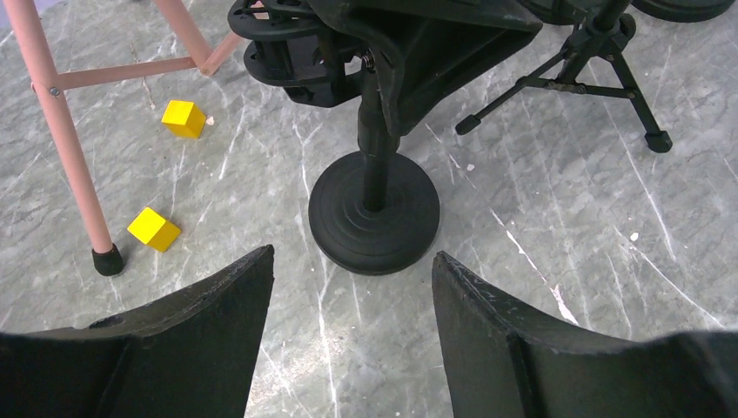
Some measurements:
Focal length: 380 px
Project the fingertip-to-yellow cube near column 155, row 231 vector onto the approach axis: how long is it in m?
0.100
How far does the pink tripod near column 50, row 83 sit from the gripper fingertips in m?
0.224
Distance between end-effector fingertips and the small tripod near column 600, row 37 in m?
0.256
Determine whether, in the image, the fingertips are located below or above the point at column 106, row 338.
above
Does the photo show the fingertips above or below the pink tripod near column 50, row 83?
below
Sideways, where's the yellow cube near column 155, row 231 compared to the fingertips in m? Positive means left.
0.171
